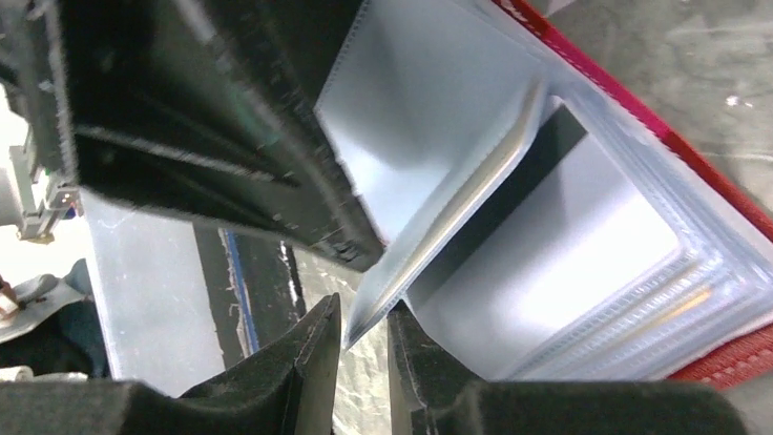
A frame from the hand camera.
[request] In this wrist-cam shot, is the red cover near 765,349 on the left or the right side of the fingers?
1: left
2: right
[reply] 2
